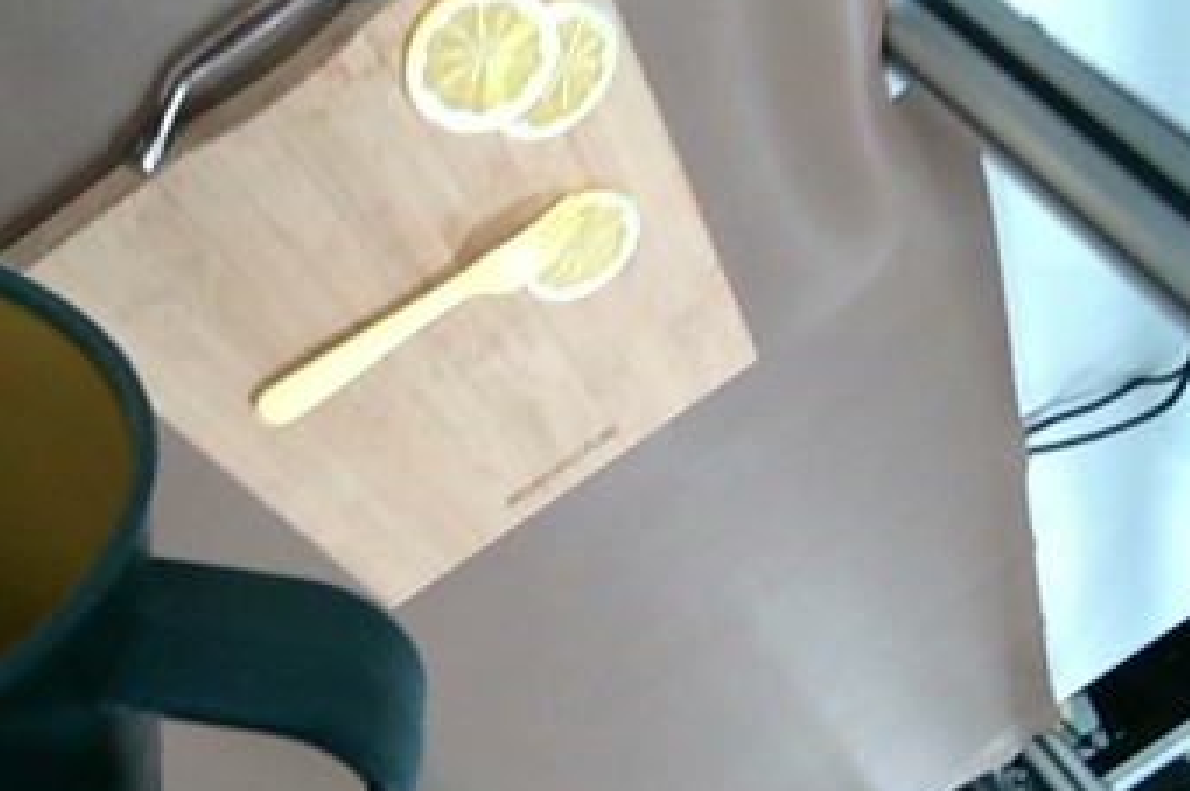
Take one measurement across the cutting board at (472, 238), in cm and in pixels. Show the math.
True size ≈ 23.7 cm
Opposite edges: (194, 440), (656, 105)
Apparent size = √((656 - 194)² + (440 - 105)²) = 571 px
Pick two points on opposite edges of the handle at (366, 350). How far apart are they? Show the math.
True size ≈ 11.0 cm
Opposite edges: (261, 413), (487, 278)
Apparent size = √((487 - 261)² + (413 - 278)²) = 263 px
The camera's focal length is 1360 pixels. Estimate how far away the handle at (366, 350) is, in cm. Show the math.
Distance = focal length · true size / apparent size = 1360 · 11.0 / 263 = 56.9 cm
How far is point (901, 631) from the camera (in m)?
1.157
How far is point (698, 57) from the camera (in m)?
0.557
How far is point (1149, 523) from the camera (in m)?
1.260
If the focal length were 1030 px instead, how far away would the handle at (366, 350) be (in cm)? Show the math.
Distance = focal length · true size / apparent size = 1030 · 11.0 / 263 = 43.1 cm
